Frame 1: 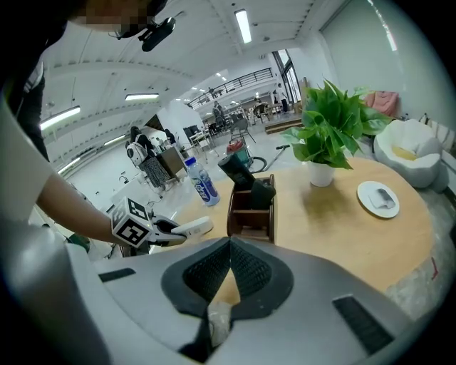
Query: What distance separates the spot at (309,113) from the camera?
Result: approx. 16.6 cm
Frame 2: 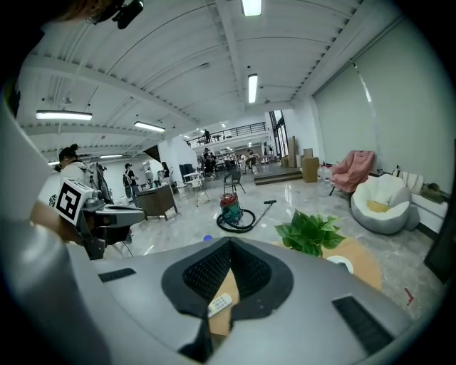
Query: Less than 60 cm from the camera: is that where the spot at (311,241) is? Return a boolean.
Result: true
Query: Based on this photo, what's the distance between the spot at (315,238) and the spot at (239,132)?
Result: approx. 539.0 cm
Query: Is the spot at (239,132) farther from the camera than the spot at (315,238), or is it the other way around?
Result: the spot at (239,132)
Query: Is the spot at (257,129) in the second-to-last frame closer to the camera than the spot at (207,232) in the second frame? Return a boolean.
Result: false
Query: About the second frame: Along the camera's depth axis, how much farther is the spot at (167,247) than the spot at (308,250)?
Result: approx. 104.1 cm
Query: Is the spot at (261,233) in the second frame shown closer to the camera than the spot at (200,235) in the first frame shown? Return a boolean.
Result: false
